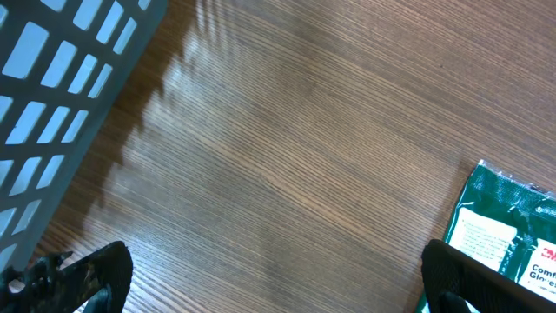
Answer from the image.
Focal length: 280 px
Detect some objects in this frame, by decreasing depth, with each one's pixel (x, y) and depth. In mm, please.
1. green plastic packet: [506, 223], 248 mm
2. gray plastic basket: [64, 64], 157 mm

